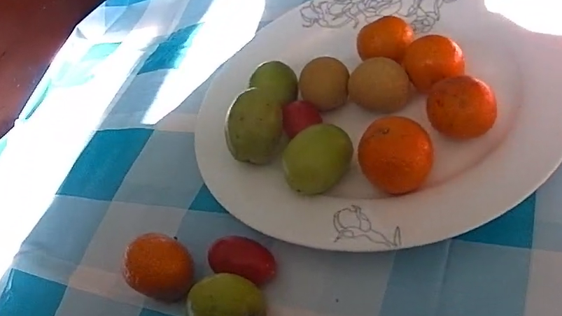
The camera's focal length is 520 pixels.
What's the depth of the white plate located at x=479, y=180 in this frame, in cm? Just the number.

20.1

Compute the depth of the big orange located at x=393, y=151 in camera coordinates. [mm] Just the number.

205

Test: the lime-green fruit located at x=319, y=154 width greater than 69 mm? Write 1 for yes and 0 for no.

0

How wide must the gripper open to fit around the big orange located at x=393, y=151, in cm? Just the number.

3.2

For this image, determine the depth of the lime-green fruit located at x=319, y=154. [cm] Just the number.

22.3

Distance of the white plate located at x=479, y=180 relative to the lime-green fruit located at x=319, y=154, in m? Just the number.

0.069

